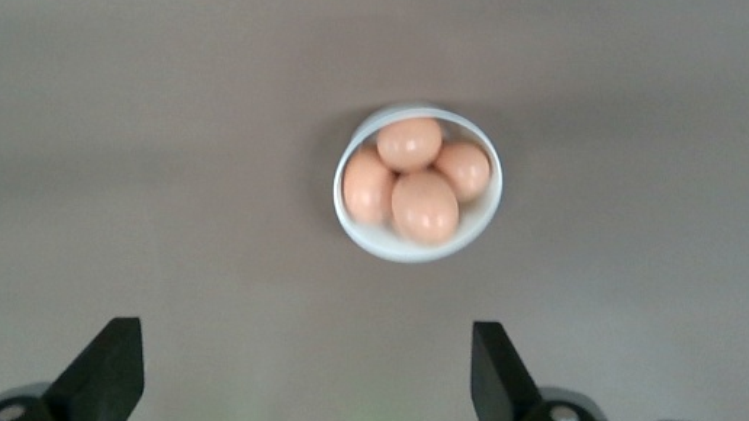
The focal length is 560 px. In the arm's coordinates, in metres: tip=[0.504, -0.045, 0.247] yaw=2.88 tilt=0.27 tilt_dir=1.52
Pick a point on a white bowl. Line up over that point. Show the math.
White bowl: pixel (394, 248)
Where the gripper would land: (309, 80)
Error right in the picture ≈ 0.059 m
Error up in the picture ≈ -0.119 m
Picture right, in the arm's axes = (cos(yaw), sin(yaw)) = (cos(2.88), sin(2.88)) = (-0.966, 0.259)
Picture up, in the arm's axes = (-sin(yaw), cos(yaw)) = (-0.259, -0.966)
Move = error right · picture right + error up · picture up = 0.059 · (-0.966, 0.259) + (-0.119) · (-0.259, -0.966) = (-0.026, 0.130) m
Goal = tip + move = (0.504, -0.045) + (-0.026, 0.130) = (0.478, 0.085) m
Length of the move = √((-0.026)² + 0.130²) = 0.133 m
Already lined up (within 0.02 m)? 0.133 ≥ 0.02, so no
